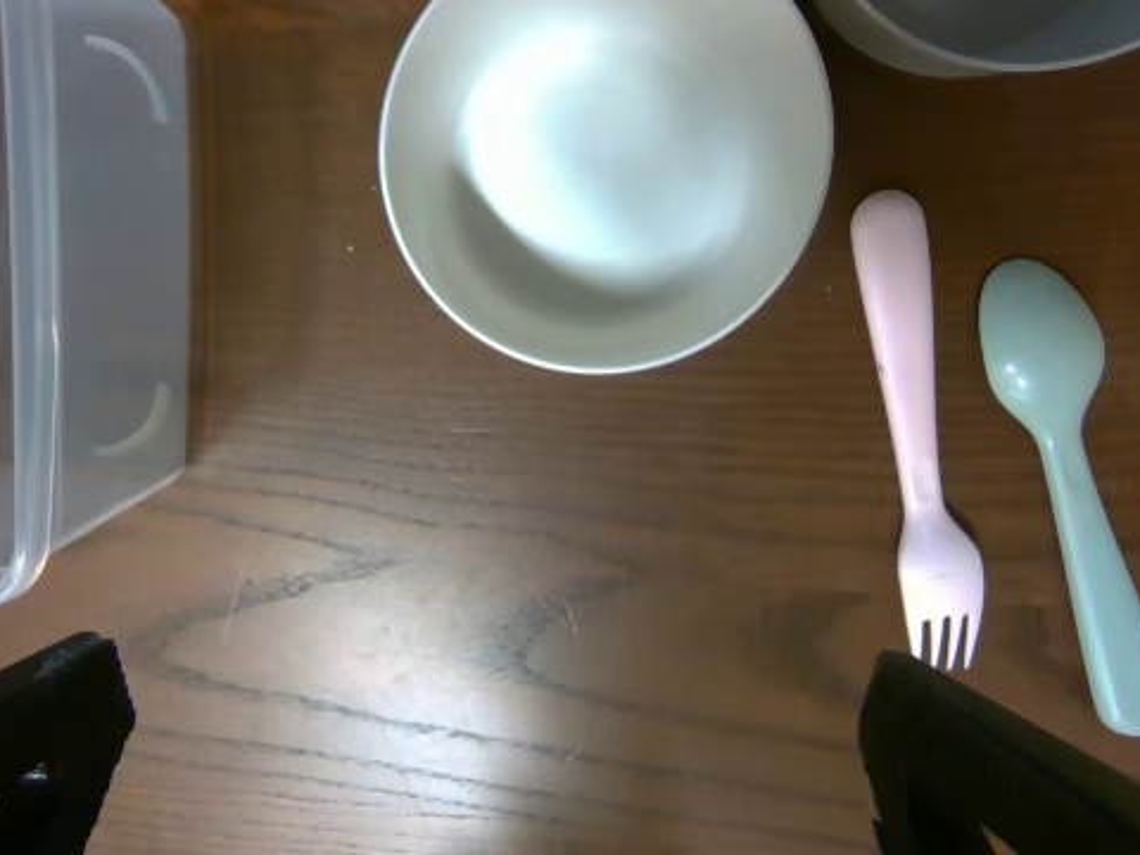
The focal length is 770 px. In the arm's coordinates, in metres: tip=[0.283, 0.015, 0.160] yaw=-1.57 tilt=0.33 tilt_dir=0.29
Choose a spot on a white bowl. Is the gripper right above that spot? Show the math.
White bowl: at (609, 131)
Spot straight below the gripper: (535, 470)
Offset right in the image ≈ 0.023 m
Offset up in the image ≈ 0.110 m
Image right, in the arm's axes = (cos(yaw), sin(yaw)) = (cos(-1.57), sin(-1.57)) = (0.001, -1.000)
Image up, in the arm's axes = (-sin(yaw), cos(yaw)) = (1.000, 0.001)
Move = offset right × image right + offset up × image up = 0.023 × (0.001, -1.000) + 0.110 × (1.000, 0.001) = (0.110, -0.023) m
Goal = tip + move = (0.283, 0.015) + (0.110, -0.023) = (0.393, -0.008) m
Length of the move = √(0.110² + (-0.023)²) = 0.112 m
Lined up (within 0.02 m)? 0.112 ≥ 0.02, so no
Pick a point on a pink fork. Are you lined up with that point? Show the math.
Pink fork: at (941, 568)
Spot straight below the gripper: (535, 470)
Offset right in the image ≈ 0.133 m
Offset up in the image ≈ -0.029 m
Image right, in the arm's axes = (cos(yaw), sin(yaw)) = (cos(-1.57), sin(-1.57)) = (0.001, -1.000)
Image up, in the arm's axes = (-sin(yaw), cos(yaw)) = (1.000, 0.001)
Move = offset right × image right + offset up × image up = 0.133 × (0.001, -1.000) + (-0.029) × (1.000, 0.001) = (-0.029, -0.133) m
Goal = tip + move = (0.283, 0.015) + (-0.029, -0.133) = (0.254, -0.118) m
Length of the move = √((-0.029)² + (-0.133)²) = 0.136 m
Lined up (within 0.02 m)? 0.136 ≥ 0.02, so no
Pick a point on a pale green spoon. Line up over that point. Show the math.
Pale green spoon: at (1041, 333)
Spot straight below the gripper: (535, 470)
Offset right in the image ≈ 0.154 m
Offset up in the image ≈ 0.047 m
Image right, in the arm's axes = (cos(yaw), sin(yaw)) = (cos(-1.57), sin(-1.57)) = (0.001, -1.000)
Image up, in the arm's axes = (-sin(yaw), cos(yaw)) = (1.000, 0.001)
Move = offset right × image right + offset up × image up = 0.154 × (0.001, -1.000) + 0.047 × (1.000, 0.001) = (0.047, -0.154) m
Goal = tip + move = (0.283, 0.015) + (0.047, -0.154) = (0.330, -0.139) m
Length of the move = √(0.047² + (-0.154)²) = 0.161 m
Lined up already (within 0.02 m)? 0.161 ≥ 0.02, so no
